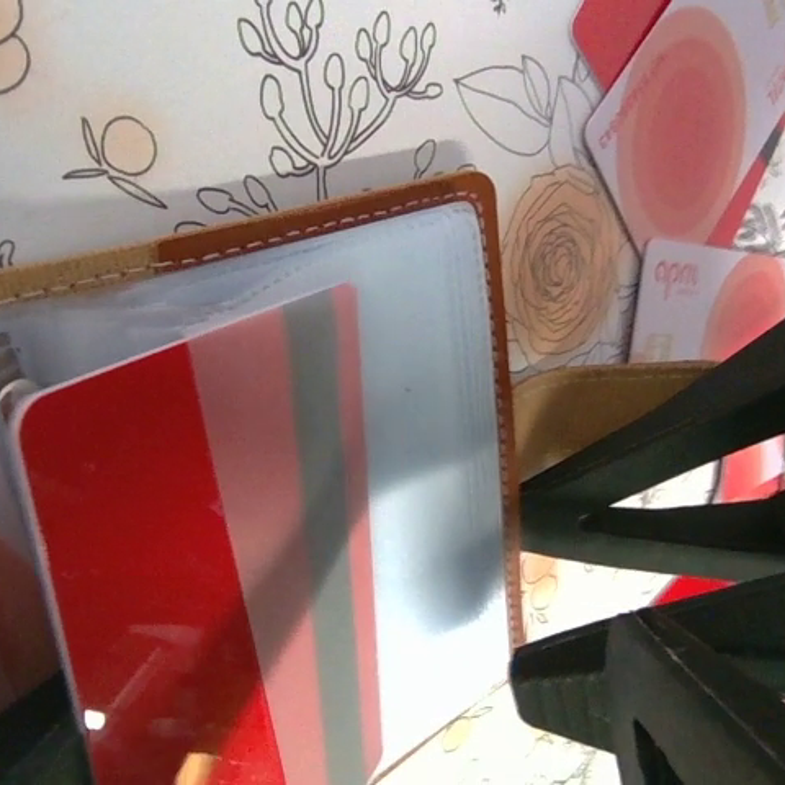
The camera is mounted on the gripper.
Operator: Which edge of the photo, left or right, is the wallet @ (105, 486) farther from?
Robot: right
Operator: Which side of the image is free of the wallet, left or right?
Robot: right
